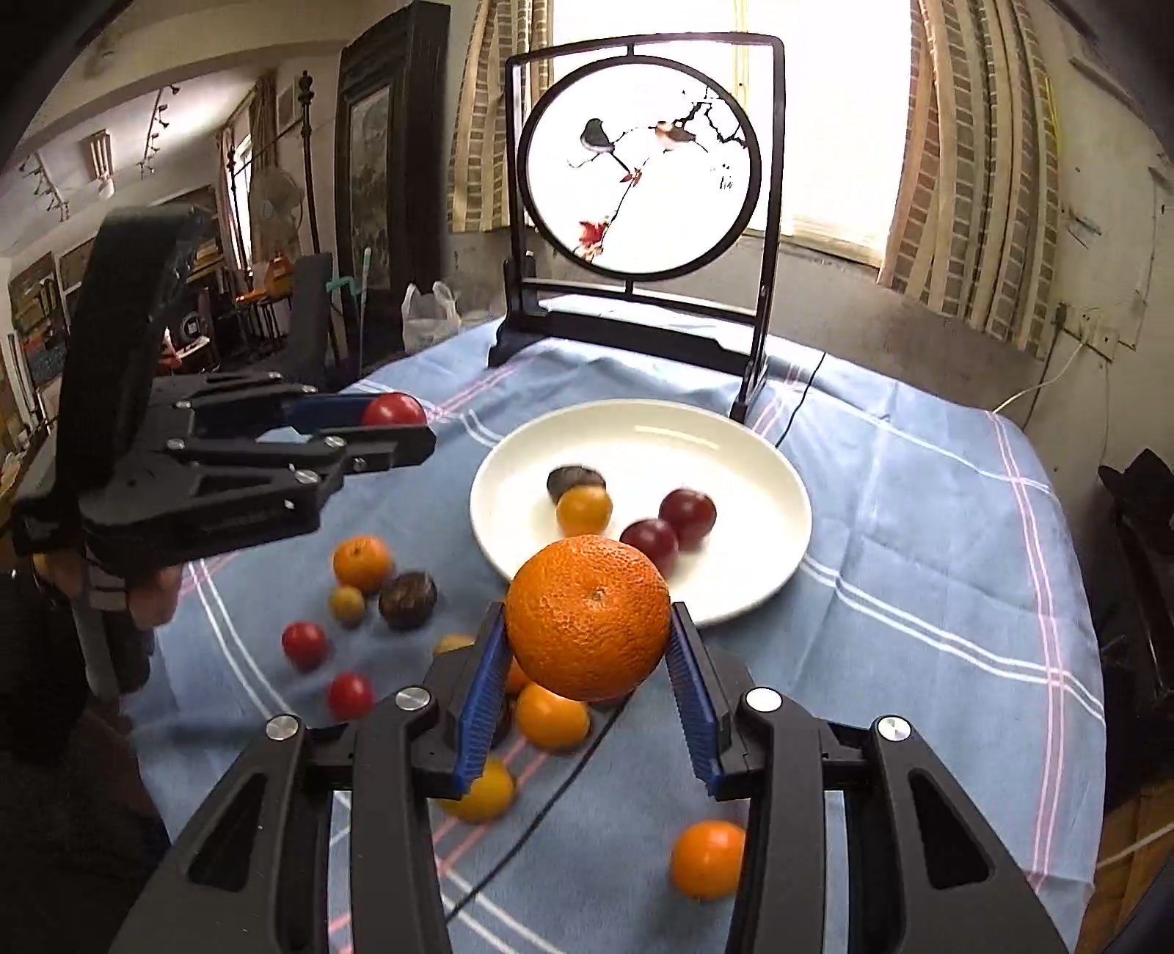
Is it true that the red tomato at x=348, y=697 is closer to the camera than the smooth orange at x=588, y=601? No.
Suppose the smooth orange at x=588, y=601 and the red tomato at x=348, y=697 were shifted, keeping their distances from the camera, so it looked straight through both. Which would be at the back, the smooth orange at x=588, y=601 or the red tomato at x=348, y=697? The red tomato.
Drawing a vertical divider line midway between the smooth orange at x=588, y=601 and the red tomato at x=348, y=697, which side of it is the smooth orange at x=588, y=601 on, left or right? Right.
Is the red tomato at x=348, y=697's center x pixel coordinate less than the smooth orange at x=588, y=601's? Yes.
